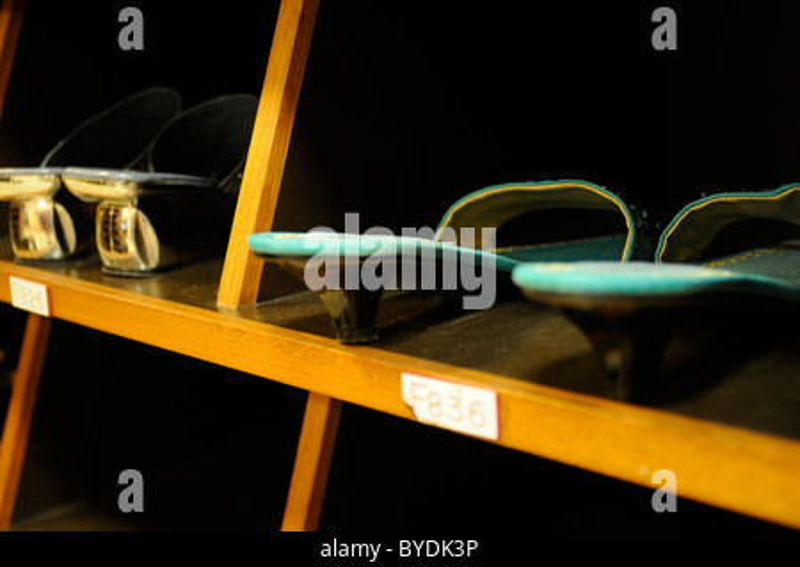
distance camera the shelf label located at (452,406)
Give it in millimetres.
491 mm
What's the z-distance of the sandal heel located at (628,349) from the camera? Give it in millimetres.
446 mm
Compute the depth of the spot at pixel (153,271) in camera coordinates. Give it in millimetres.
740 mm
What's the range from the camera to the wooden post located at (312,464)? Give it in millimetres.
605 mm
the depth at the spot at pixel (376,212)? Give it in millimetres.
692 mm
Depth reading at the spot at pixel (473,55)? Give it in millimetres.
730 mm
